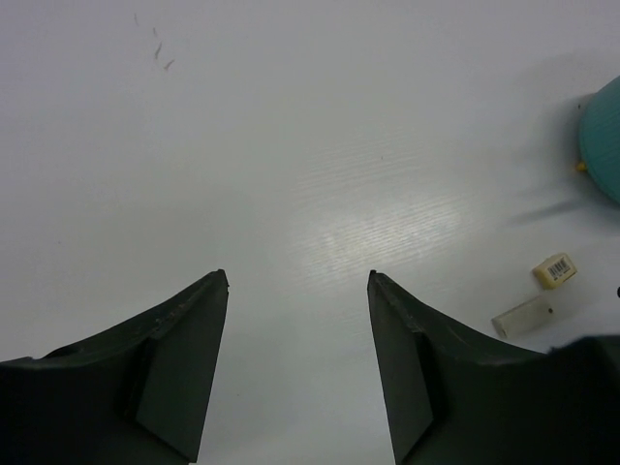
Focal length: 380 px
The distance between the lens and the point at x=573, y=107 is 40 cm.
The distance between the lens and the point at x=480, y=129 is 39 cm.
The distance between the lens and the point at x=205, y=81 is 36 cm.
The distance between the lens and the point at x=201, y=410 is 12 cm.
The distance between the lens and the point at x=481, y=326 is 35 cm.
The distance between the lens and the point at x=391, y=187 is 36 cm.
